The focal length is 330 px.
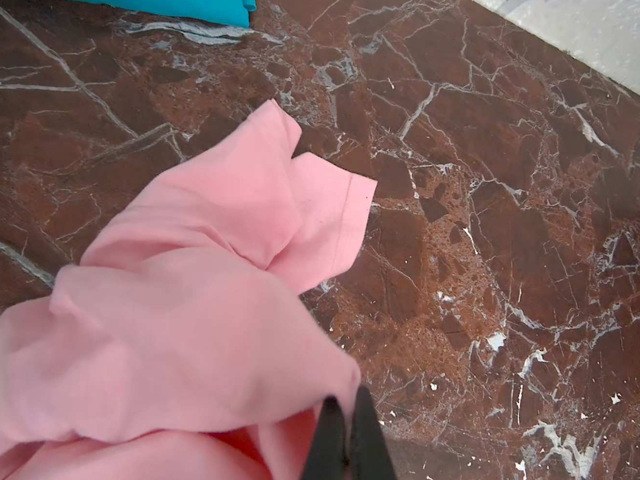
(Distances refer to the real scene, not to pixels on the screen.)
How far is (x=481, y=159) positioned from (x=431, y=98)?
0.08 m

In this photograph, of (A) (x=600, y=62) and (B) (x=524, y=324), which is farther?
(A) (x=600, y=62)

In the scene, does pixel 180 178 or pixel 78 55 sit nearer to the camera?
pixel 180 178

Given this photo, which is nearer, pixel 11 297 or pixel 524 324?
pixel 11 297

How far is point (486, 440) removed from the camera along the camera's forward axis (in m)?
0.28

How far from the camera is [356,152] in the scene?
0.976 ft

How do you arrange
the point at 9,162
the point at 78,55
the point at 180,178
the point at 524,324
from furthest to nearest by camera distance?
the point at 524,324, the point at 78,55, the point at 9,162, the point at 180,178

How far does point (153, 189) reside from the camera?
7.93 inches

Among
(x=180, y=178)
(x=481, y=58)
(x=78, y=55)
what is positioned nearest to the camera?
(x=180, y=178)

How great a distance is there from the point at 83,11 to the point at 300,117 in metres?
0.18

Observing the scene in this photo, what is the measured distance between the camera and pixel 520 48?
376 millimetres

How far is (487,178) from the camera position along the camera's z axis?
0.33 meters

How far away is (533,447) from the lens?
289mm

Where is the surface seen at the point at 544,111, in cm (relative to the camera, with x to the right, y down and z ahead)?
(27.6, -14.7, 36.7)

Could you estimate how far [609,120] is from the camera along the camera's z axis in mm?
396

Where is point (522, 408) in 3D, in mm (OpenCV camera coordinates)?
(188, 144, 293)

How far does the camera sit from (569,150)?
0.37m

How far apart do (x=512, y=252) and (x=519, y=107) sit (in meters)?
0.17

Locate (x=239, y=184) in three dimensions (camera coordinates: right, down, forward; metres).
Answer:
(-0.053, -0.036, 0.225)

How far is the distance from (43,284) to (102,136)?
10.2 centimetres

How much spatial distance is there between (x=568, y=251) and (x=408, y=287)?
0.21m

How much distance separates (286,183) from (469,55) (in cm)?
27.6

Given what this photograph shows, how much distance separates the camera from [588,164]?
370mm
